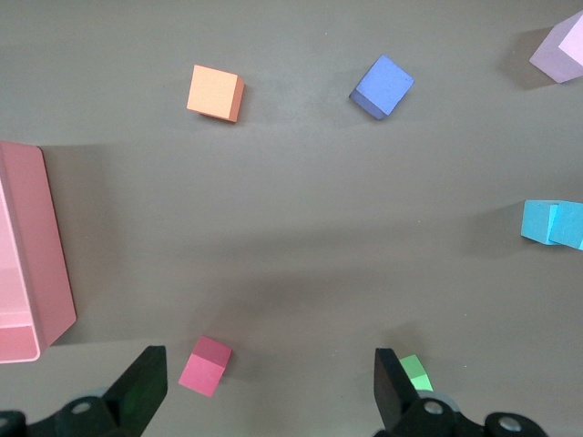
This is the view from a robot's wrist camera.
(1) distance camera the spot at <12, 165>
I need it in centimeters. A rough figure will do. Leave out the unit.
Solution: 48
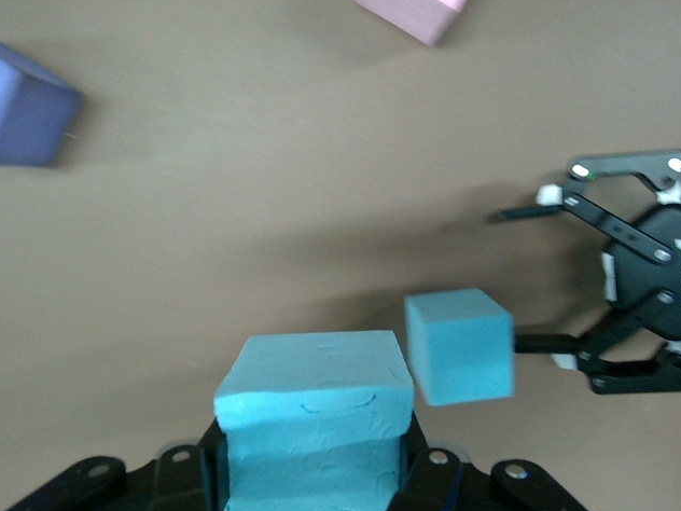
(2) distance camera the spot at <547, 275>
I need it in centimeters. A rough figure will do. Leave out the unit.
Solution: 33
